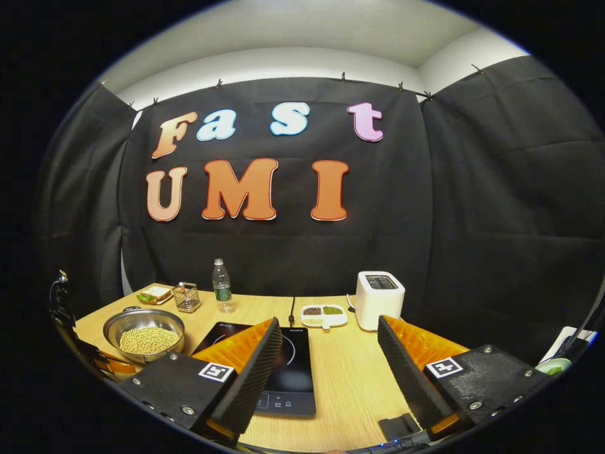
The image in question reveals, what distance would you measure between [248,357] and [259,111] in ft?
3.948

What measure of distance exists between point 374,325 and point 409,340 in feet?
1.648

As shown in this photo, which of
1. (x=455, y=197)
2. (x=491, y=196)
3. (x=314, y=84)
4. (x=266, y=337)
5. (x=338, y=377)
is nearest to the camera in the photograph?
(x=266, y=337)

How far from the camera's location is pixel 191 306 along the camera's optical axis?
2.063 ft

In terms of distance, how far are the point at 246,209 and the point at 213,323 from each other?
1.882ft

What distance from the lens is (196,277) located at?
91.0 centimetres

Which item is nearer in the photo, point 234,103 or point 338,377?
point 338,377

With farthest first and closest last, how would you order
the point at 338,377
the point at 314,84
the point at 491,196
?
the point at 314,84 > the point at 491,196 > the point at 338,377

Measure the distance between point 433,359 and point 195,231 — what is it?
103.9 centimetres

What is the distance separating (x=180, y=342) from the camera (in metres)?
0.338

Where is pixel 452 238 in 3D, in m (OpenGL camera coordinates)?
(0.721, -0.061, -0.787)

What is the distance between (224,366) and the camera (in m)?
0.070

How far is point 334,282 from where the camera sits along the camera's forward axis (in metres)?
0.933

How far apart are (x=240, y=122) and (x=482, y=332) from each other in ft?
5.543

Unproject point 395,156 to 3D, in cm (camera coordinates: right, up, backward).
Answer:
(47.9, 42.6, -93.3)

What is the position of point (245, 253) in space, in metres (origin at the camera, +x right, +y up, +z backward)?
(-0.272, -0.138, -0.931)

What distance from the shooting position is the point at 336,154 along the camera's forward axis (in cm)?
93.6

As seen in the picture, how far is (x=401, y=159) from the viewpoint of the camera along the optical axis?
3.050ft

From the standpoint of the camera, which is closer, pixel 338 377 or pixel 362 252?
pixel 338 377

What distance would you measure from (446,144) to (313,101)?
80.5cm

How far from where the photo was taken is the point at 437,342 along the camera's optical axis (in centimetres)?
8.2

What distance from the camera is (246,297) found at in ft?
2.729

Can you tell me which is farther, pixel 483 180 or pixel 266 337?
pixel 483 180
